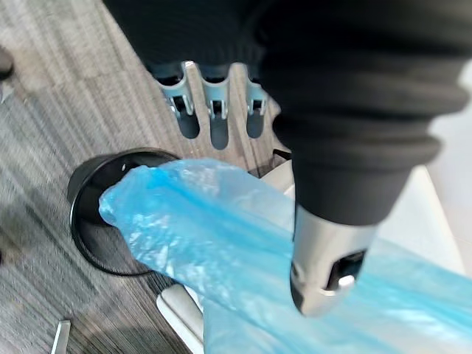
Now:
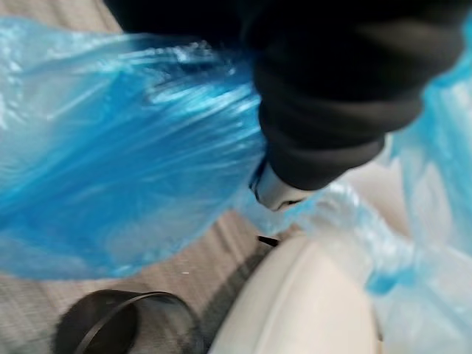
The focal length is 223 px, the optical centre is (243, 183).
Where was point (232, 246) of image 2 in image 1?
[246, 151]
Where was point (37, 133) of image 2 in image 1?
out of view
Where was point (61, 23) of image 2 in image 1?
out of view
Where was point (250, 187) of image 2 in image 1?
moved
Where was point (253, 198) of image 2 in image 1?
moved
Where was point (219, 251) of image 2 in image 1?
[232, 152]
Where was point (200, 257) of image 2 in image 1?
[213, 151]
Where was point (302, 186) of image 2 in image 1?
on the gripper
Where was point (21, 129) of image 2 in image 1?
out of view
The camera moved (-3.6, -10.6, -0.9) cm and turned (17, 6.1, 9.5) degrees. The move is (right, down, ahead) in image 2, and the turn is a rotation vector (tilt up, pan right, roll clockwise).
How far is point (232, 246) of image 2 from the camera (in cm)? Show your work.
Match in image 1: (246, 151)
Lens distortion: small
Corrected for the turn = (246, 151) rotated by (-17, -6.1, -9.5) degrees = (222, 219)
Parallax in y = 219 − 246 = -27 px
Pixels from centre = 219 − 183 = 36 px
Depth = (focal length × move down − pixels from centre × move ahead) / parallax = (223 × (-10.6) − 36 × (-0.9)) / (-27) = (-2363.8 − (-32.4)) / (-27) = -2331.4 / (-27) = 86.3 cm
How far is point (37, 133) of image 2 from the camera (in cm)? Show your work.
Match in image 1: out of view, so can't triangulate
Depth ≈ 12.5 cm
